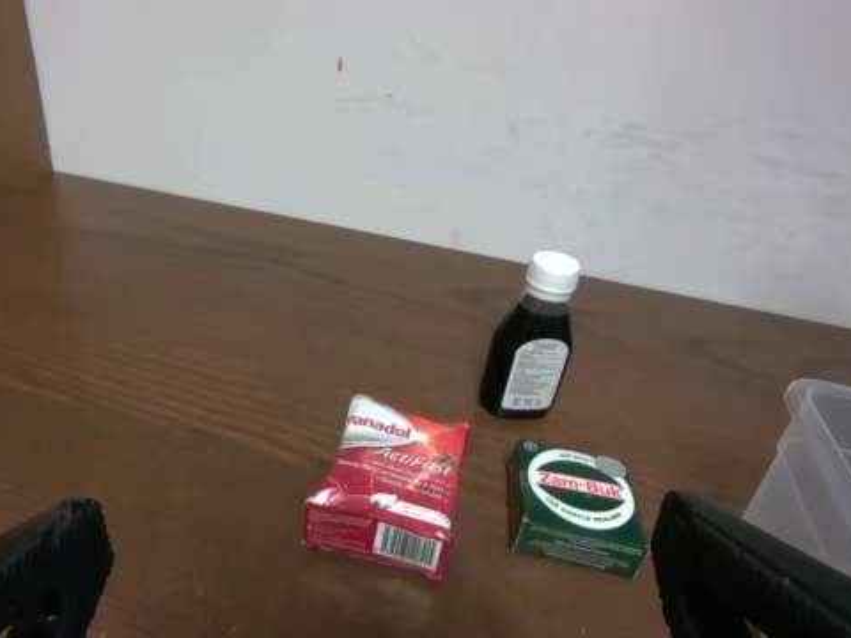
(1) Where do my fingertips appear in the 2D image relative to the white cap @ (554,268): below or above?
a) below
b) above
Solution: a)
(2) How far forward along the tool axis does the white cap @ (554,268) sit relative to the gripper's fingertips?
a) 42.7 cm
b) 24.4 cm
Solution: b)
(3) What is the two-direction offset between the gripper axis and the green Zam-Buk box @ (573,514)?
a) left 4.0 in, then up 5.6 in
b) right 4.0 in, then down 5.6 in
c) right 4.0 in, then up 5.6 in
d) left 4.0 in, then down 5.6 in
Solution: b)
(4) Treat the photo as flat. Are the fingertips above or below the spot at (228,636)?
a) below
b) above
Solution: b)
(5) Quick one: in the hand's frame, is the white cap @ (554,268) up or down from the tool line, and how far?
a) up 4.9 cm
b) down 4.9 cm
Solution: b)
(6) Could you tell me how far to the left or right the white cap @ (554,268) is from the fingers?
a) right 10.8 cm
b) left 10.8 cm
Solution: a)
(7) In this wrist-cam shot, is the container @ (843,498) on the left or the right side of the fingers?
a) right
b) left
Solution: a)
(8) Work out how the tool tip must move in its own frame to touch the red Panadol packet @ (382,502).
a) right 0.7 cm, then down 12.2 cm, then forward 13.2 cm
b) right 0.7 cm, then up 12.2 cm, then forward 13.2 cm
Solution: a)
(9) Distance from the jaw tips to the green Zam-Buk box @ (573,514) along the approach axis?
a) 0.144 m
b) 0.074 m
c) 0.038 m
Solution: a)
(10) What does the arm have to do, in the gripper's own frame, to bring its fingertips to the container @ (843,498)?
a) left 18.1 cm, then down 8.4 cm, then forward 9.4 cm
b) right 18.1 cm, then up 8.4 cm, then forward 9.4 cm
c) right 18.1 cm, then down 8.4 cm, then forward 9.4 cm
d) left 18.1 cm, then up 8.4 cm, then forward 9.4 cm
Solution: c)
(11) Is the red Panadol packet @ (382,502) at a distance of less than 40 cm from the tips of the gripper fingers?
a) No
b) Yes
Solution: b)
